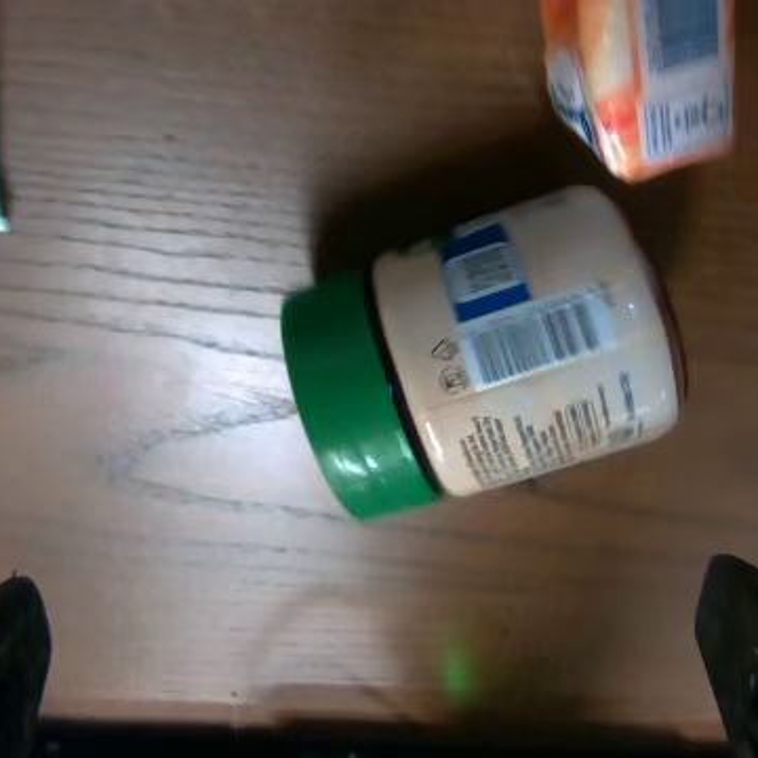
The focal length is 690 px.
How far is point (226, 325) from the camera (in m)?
0.211
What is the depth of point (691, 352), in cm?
22.1
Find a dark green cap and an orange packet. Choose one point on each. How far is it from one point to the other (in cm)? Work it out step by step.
Dark green cap: pixel (333, 358), depth ≈ 15.0 cm
Orange packet: pixel (639, 51), depth ≈ 12.5 cm
Difference across the image ≈ 8.0 cm
Depth difference = 15.0 - 12.5 = 2.5 cm
Distance = sqrt(difference across the image^2 + depth difference^2) = sqrt(8.0^2 + 2.5^2) = 8.4 cm
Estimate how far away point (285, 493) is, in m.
0.248
